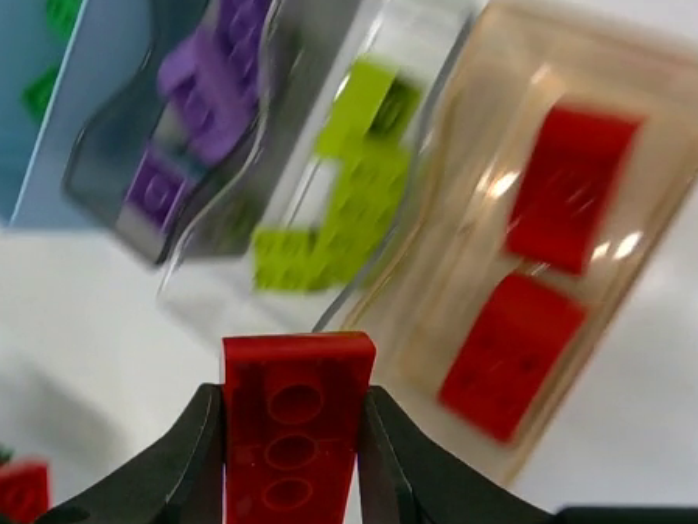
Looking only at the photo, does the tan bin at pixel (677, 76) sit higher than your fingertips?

Yes

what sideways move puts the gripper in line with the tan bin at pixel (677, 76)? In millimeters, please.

Right by 139 mm

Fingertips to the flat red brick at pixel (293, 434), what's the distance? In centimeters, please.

1.2 cm

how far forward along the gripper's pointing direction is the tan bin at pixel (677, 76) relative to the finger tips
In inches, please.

5.0 in

